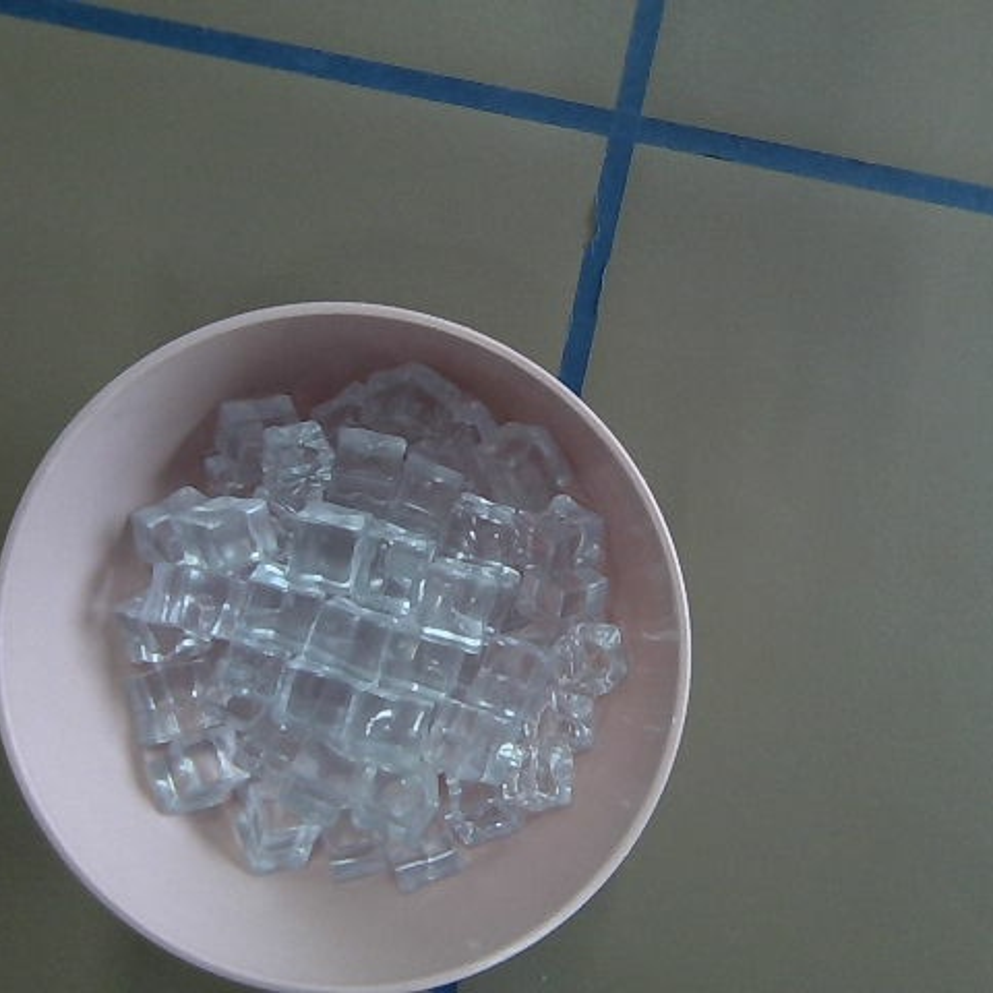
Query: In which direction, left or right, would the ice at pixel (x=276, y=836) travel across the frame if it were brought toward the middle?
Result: right
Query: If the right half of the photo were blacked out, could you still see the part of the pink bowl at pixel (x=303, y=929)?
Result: yes
